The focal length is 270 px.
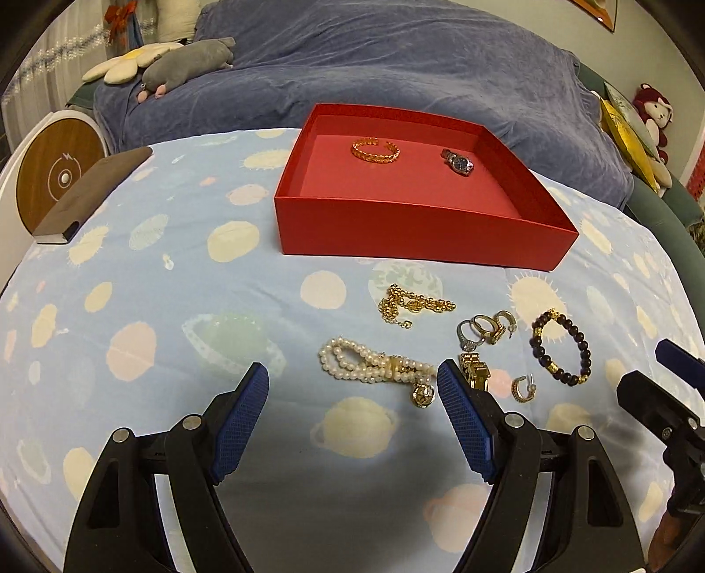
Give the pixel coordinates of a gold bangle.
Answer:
(376, 150)

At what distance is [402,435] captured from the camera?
0.124m

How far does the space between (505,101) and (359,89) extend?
1.856ft

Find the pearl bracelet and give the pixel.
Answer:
(374,370)

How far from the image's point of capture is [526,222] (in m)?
0.164

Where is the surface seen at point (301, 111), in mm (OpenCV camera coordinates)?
(-148, -510, 669)

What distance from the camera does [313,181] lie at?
25.6 cm

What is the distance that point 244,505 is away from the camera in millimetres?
93

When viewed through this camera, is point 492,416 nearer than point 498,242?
Yes

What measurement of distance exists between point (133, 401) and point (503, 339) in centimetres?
24.3

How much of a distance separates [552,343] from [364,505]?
0.169m

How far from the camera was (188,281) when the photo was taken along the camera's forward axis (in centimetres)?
17.3

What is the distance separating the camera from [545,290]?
19.4 cm

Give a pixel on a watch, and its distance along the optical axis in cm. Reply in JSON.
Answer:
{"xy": [458, 162], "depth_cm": 29.4}

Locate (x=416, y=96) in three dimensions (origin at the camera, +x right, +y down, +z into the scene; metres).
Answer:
(0.182, -0.546, 0.633)

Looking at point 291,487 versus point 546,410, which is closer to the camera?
point 291,487

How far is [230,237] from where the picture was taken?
202 mm

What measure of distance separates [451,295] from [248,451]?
159 mm

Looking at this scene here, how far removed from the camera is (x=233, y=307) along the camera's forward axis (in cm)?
16.3

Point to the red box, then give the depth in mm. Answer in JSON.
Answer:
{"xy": [418, 237], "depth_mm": 180}

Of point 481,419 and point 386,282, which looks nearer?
point 481,419
